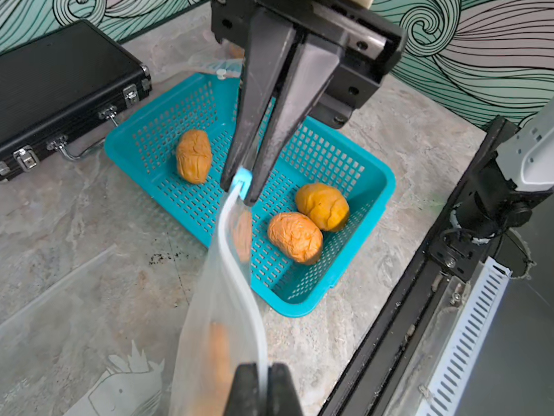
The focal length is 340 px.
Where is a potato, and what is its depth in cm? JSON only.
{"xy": [295, 236], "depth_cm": 47.8}
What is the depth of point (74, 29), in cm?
65.2
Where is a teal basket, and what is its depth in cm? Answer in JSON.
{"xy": [319, 158], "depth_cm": 55.5}
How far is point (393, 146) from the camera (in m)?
0.665
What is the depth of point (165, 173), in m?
0.573
